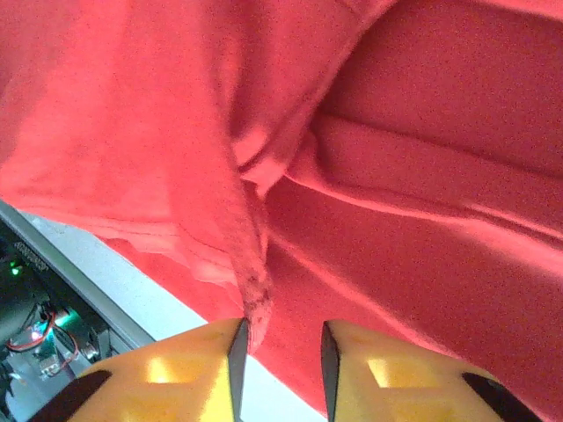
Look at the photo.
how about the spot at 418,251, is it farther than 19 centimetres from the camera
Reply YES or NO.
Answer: NO
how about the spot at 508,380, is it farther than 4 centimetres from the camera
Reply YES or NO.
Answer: YES
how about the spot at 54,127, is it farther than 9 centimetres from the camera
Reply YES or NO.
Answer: YES
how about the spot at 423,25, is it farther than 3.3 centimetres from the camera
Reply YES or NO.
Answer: YES
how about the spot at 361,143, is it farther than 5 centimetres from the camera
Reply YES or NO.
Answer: YES
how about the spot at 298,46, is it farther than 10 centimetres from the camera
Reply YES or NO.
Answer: NO
